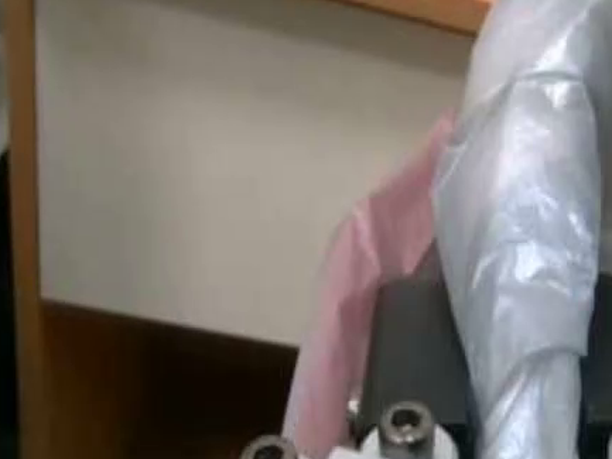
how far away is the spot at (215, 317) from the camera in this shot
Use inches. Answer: 15.5 in.
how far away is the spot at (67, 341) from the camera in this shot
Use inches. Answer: 17.6 in.
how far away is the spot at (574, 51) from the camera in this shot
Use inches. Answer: 4.5 in.
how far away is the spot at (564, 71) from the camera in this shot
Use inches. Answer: 4.4 in.
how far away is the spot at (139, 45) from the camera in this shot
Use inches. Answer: 13.8 in.
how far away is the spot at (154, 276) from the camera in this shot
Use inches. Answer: 15.3 in.
